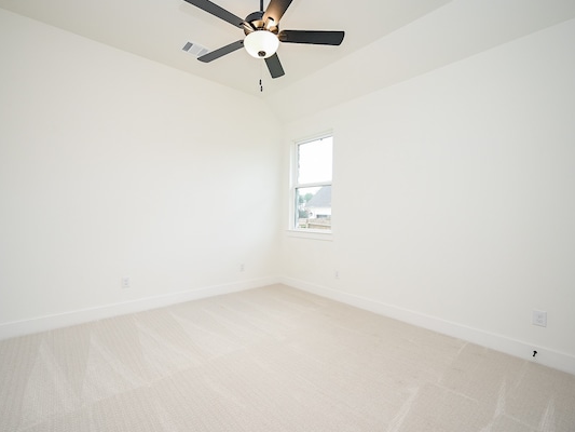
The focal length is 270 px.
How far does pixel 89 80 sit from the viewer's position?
2.63m

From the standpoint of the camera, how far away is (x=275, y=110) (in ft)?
14.1

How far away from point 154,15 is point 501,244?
3.66 metres

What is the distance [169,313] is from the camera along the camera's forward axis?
9.70 ft

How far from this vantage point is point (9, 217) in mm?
2246

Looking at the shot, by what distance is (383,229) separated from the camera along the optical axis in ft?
10.5

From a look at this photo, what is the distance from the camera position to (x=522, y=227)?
7.68 feet

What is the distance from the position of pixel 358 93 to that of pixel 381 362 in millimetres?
2925

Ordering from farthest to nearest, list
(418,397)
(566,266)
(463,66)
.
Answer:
(463,66) > (566,266) > (418,397)

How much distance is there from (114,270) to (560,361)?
402 centimetres

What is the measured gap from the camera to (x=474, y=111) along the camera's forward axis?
8.44 ft

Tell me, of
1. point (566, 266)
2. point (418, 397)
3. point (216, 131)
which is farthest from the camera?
point (216, 131)

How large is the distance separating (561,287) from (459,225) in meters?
0.80

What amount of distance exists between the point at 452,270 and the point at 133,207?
3.40 m

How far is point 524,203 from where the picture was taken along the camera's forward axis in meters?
2.33

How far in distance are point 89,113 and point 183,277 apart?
210cm

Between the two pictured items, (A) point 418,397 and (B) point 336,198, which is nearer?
(A) point 418,397

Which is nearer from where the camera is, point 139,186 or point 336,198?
point 139,186

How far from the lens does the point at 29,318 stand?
233 centimetres

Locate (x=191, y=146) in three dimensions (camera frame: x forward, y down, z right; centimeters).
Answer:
(340, -90, -126)

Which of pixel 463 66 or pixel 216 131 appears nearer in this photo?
pixel 463 66

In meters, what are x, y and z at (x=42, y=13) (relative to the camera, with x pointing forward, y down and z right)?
(2.24, -1.81, -2.19)

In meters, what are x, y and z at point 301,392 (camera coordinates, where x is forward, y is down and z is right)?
(1.75, 1.14, 0.08)
